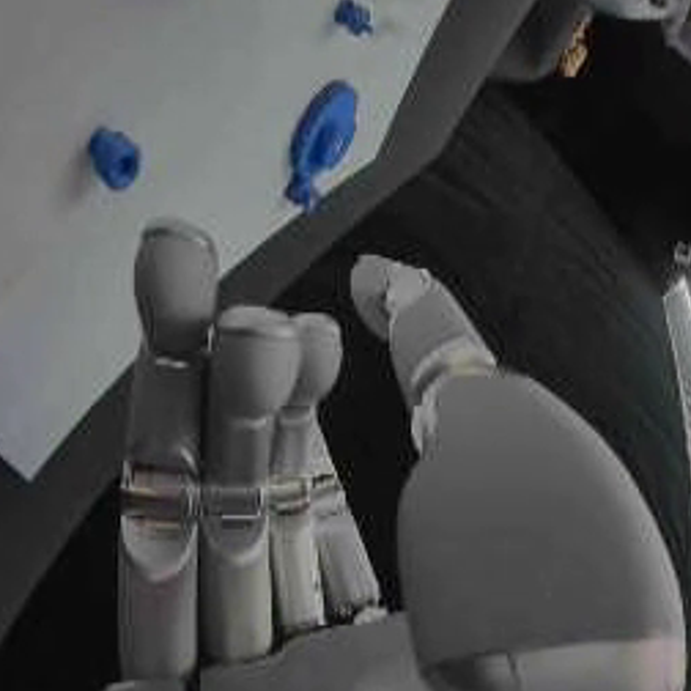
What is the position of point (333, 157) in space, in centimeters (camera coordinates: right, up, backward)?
(-1.0, 10.2, -24.3)

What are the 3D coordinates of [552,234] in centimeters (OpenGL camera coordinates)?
(90.6, 42.0, -147.7)

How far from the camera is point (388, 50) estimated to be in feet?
0.83

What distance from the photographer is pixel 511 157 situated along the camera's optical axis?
5.351 feet

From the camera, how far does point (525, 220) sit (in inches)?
55.50

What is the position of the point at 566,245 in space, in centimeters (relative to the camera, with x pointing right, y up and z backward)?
(100.1, 39.7, -150.9)

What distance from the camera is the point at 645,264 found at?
80.92 inches

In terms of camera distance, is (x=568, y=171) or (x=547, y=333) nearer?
(x=547, y=333)

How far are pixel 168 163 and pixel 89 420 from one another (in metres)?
0.14

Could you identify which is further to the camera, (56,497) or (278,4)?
(56,497)

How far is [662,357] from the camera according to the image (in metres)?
1.59

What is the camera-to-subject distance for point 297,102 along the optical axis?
20.5 centimetres

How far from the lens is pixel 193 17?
108 millimetres

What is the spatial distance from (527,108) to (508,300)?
1.66 metres

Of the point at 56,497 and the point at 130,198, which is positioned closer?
the point at 130,198

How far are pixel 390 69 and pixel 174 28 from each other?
0.729 feet

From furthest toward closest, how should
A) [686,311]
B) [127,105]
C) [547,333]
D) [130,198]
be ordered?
[686,311] > [547,333] > [130,198] > [127,105]

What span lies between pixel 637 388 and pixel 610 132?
1423mm

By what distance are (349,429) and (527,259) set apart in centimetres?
96.6

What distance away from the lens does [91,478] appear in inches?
9.21

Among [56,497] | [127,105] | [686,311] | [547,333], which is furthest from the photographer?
[686,311]

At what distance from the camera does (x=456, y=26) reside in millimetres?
339

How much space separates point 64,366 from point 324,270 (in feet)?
2.44
